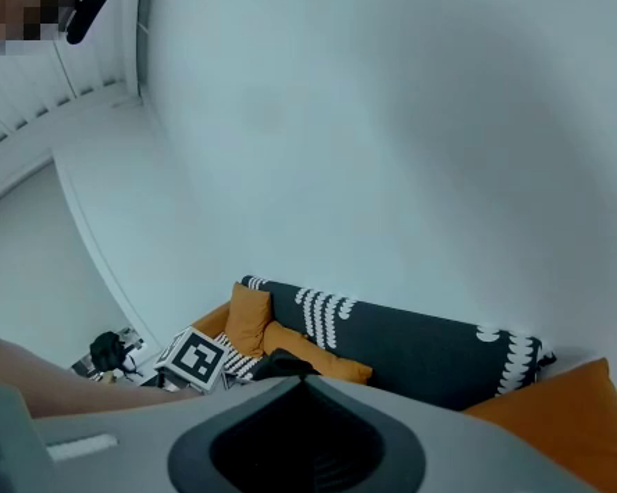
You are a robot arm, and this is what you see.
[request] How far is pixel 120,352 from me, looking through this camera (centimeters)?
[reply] 127.4 cm
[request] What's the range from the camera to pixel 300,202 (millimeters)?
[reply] 655 mm
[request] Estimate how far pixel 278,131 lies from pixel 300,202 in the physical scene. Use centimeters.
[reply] 22.5 cm
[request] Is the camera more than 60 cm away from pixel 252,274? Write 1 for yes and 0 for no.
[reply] 1
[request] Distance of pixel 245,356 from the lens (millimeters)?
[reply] 1010 mm
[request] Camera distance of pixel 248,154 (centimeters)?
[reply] 77.4 cm
